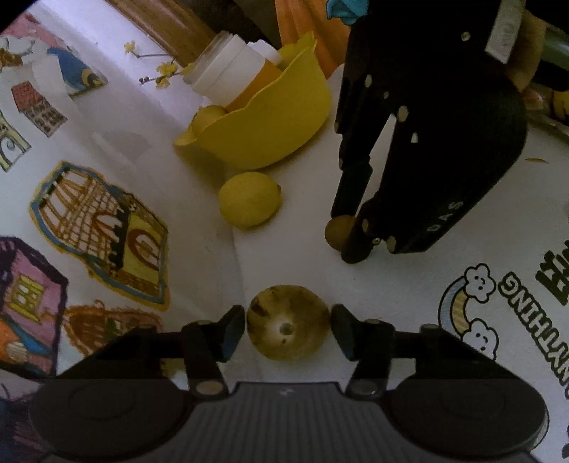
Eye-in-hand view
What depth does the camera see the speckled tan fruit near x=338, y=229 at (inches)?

6.9 inches.

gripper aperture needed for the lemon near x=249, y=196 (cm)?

5.9 centimetres.

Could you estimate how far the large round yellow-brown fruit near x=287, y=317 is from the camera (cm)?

13.6 centimetres.

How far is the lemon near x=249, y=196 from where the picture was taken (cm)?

23.9 centimetres.

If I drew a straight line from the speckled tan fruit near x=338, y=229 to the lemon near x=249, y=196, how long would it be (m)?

0.099 metres.

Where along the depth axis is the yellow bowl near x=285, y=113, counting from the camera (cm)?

23.9 centimetres.

